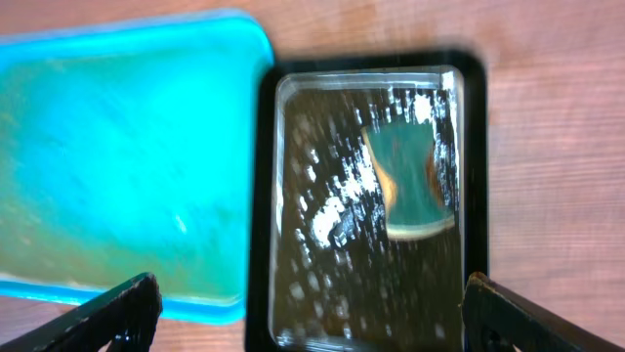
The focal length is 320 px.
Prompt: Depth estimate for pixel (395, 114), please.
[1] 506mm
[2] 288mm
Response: [2]

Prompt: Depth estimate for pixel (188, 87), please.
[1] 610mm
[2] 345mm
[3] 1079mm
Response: [2]

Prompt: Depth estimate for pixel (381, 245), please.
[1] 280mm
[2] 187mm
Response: [1]

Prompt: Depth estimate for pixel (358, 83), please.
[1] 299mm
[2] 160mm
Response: [1]

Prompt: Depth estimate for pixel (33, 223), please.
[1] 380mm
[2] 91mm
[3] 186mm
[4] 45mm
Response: [1]

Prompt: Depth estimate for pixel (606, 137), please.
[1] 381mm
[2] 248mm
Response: [2]

